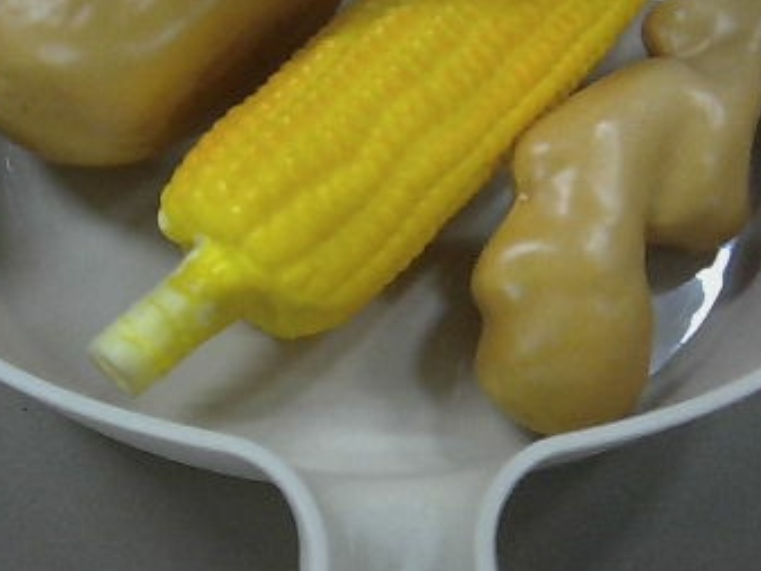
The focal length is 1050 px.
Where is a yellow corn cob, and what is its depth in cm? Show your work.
Pixel: (330, 177)
Edge pixels: (342, 14), (496, 167)
Apparent size = √((496 - 342)² + (167 - 14)²) = 217 px
Real size ≈ 4.5 cm
Depth = focal length · real size / apparent size = 1050 · 4.5 / 217 = 21.8 cm
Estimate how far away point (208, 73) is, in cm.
21.6
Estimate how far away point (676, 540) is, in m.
0.228
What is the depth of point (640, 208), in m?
0.219
